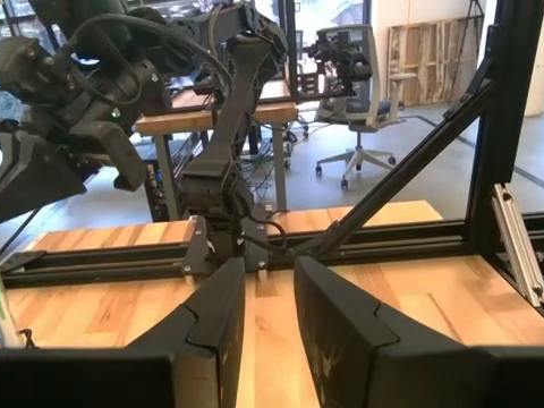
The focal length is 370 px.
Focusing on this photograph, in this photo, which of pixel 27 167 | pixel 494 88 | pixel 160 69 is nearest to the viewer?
pixel 27 167

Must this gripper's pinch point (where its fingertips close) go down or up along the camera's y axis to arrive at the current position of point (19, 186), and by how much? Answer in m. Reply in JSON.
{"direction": "up", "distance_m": 0.034}

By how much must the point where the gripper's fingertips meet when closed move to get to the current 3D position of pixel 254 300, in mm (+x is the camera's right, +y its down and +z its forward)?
(-24, 108, 372)

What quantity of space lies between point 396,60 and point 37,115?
4391 mm

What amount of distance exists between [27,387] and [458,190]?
9.573 ft

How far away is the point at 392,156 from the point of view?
10.255 ft

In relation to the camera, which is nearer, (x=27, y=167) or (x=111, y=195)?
(x=27, y=167)

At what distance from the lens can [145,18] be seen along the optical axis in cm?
33.0

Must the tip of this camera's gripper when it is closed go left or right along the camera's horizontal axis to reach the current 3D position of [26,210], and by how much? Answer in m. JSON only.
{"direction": "left", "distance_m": 0.195}

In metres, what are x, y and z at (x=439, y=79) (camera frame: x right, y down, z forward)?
(1.848, -1.380, 4.257)

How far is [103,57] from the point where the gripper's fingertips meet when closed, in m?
0.285

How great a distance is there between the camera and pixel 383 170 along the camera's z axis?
306.4cm

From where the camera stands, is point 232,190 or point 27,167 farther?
point 232,190

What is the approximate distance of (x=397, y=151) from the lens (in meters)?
3.298

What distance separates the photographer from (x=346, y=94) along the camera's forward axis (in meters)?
1.776

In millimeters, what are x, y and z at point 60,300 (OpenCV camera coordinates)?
(-306, 141, 503)

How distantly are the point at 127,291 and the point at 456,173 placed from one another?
290.6 centimetres

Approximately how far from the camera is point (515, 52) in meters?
0.450

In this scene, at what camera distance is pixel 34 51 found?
25.3cm

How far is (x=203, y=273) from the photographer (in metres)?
0.517

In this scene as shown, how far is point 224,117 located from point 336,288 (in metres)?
0.472

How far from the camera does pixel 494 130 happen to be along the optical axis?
478mm

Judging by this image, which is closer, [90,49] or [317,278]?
[317,278]

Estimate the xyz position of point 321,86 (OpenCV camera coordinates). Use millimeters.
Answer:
(291, -706, 2252)

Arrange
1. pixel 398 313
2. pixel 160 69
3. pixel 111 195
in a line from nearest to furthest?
pixel 398 313
pixel 160 69
pixel 111 195

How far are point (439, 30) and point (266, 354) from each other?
4.521 meters

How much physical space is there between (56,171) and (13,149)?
1.51 inches
